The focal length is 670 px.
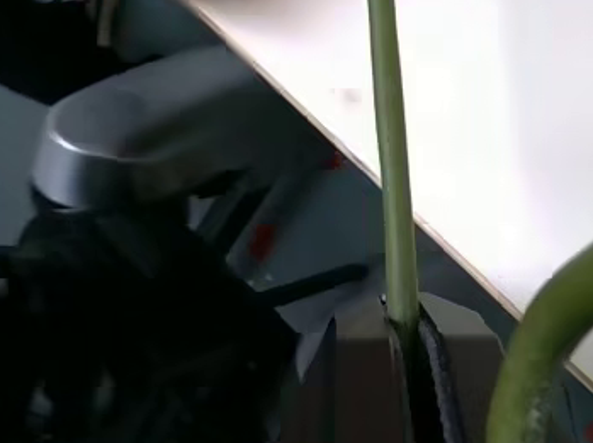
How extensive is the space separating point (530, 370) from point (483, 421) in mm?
13

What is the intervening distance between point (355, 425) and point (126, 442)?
0.234 metres

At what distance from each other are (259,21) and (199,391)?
16.7 cm

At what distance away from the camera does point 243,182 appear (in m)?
0.446

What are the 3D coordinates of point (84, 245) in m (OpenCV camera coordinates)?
(-0.091, 0.011, 0.293)

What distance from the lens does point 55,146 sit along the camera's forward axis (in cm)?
37.8

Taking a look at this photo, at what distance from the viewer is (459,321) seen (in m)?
0.078

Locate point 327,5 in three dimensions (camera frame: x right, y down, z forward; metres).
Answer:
(0.008, -0.054, 0.171)

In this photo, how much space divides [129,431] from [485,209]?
0.193 metres

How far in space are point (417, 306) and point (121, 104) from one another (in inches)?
13.38

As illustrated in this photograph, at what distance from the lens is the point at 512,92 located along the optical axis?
5.52 inches

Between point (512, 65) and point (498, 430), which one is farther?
point (512, 65)

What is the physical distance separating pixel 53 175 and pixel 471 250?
0.297 metres

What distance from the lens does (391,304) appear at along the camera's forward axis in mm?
85

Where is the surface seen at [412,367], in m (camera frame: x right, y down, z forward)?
(0.014, 0.017, 0.078)

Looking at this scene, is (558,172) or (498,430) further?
(558,172)

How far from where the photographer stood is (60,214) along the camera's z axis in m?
0.319

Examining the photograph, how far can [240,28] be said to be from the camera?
0.617 feet

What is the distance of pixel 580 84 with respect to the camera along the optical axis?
132 millimetres

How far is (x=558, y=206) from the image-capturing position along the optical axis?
0.132m
